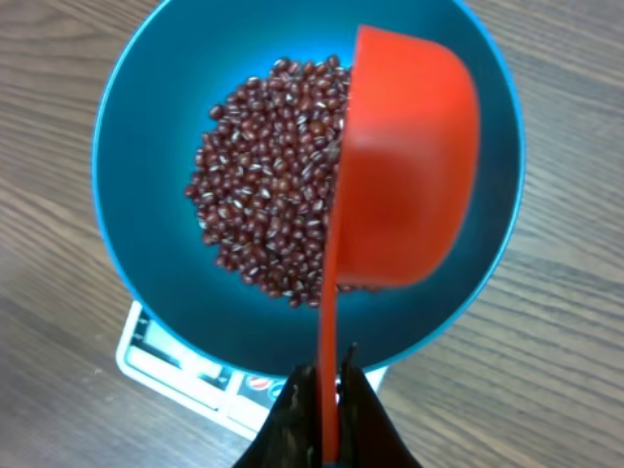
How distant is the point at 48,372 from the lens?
0.292 meters

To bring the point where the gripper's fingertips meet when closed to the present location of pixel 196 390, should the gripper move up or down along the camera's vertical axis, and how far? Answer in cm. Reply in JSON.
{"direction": "down", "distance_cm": 5.9}

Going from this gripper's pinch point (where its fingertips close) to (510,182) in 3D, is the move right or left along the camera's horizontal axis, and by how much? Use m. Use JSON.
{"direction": "right", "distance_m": 0.065}

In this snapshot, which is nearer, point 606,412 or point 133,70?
point 133,70

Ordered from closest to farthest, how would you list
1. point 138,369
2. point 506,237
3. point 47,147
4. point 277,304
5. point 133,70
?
1. point 506,237
2. point 133,70
3. point 277,304
4. point 138,369
5. point 47,147

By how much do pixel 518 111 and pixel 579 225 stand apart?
129 mm

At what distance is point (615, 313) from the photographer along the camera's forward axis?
0.751 feet

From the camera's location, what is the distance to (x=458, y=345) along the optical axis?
24.5 centimetres

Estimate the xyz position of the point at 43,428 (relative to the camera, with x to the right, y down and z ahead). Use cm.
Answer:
(-17.9, 13.0, 29.3)

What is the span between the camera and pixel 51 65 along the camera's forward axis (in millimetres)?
295

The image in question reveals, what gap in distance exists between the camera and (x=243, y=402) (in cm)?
25.1

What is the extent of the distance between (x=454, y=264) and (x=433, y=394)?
11.5 cm

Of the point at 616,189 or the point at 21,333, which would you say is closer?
the point at 616,189

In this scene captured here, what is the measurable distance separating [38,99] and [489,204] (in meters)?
0.300

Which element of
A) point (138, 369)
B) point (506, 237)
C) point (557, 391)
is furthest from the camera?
point (138, 369)

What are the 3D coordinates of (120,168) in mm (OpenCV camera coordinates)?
(-81, -28, 183)

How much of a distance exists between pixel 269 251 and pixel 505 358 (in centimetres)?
15.1

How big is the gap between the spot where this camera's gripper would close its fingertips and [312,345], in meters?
0.089

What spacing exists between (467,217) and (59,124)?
0.273 meters

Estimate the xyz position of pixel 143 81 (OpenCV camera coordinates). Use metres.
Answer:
(-0.071, -0.065, 0.182)

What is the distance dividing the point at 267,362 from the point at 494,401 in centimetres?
15.2

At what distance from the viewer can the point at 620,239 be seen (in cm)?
22.9

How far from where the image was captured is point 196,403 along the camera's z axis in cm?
25.8

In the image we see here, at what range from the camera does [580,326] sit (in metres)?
0.232

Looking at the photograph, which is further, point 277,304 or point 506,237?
point 277,304

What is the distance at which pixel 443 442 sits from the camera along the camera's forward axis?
0.245 m

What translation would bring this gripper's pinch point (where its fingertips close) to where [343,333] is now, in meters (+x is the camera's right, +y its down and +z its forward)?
(0.009, 0.010, 0.094)
